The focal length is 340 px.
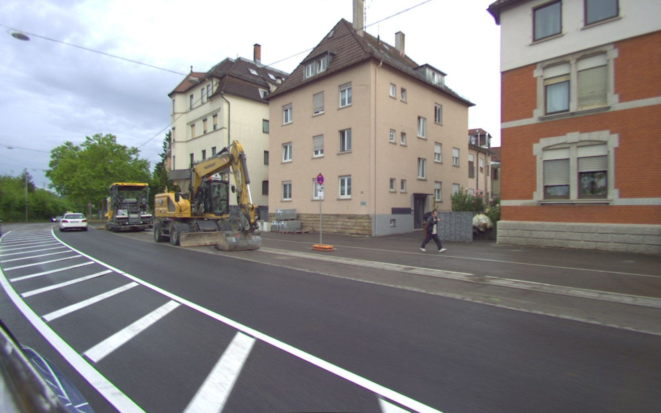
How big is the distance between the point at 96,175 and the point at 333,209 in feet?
152

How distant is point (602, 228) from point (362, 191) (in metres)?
11.0

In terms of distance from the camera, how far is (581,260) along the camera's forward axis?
10.8 meters

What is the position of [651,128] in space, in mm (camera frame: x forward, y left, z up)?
(11112, -10562, 2403)

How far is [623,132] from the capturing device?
1160 cm

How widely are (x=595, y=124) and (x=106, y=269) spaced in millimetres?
16733

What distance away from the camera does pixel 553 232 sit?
12966 mm

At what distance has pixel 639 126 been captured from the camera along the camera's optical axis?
37.2 feet

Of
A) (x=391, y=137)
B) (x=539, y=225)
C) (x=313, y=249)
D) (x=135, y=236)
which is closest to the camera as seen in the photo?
(x=539, y=225)

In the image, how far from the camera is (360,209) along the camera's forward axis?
785 inches

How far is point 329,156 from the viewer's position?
21911 mm

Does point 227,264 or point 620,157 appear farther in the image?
point 620,157

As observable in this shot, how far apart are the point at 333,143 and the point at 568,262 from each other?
562 inches

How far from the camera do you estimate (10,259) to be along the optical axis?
12601mm

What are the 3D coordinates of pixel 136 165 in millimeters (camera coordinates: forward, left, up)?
(58002, 31895, 6596)

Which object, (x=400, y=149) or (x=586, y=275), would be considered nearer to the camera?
(x=586, y=275)

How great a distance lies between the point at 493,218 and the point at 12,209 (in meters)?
79.7

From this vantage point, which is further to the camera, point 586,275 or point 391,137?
point 391,137

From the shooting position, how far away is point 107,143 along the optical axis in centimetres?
5246

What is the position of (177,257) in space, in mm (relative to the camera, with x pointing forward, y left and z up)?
(12658, 5433, -1881)

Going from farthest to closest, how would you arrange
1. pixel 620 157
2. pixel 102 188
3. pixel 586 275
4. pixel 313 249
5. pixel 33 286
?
pixel 102 188
pixel 313 249
pixel 620 157
pixel 586 275
pixel 33 286

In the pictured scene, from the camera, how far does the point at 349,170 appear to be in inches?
814

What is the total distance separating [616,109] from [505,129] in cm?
357
